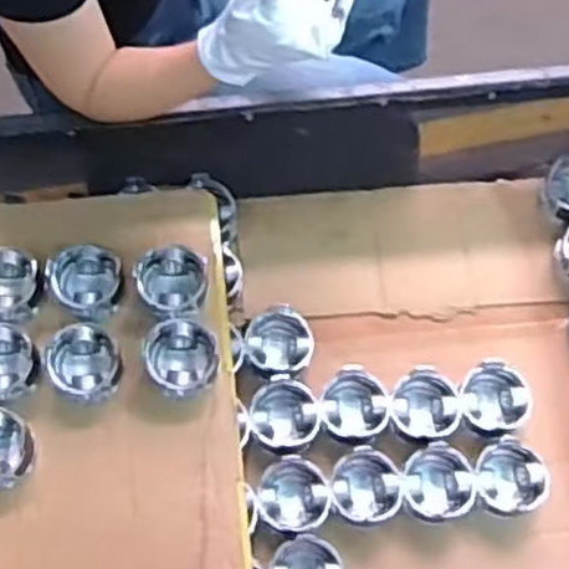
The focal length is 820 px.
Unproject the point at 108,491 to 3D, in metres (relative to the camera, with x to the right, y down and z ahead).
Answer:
(-0.206, 0.243, 0.941)

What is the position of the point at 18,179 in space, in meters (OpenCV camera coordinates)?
(-0.362, -0.142, 1.098)

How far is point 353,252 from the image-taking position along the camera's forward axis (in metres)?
1.178

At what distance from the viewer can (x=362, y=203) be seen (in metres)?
1.190

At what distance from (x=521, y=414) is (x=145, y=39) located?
0.674 meters

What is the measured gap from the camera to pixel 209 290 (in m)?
1.027

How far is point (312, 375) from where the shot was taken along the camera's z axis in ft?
3.533

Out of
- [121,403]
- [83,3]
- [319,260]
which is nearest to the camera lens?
[83,3]

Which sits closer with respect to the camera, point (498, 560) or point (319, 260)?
point (498, 560)

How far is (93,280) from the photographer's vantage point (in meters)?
1.002

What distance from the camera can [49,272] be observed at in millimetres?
987

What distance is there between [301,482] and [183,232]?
0.354m

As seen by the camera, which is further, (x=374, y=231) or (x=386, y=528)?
(x=374, y=231)

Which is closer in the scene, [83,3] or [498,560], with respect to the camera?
[83,3]

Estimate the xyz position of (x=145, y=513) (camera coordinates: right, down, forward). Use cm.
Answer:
(-16.1, 26.6, 93.3)

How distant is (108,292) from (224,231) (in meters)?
0.194

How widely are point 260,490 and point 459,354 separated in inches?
13.33

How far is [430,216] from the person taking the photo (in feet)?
3.892

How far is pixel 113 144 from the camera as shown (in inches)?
43.44

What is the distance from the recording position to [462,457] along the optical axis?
1.011 m

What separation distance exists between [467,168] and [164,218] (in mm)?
446

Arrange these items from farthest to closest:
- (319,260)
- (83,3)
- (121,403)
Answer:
(319,260) → (121,403) → (83,3)

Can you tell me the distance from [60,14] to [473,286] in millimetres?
651
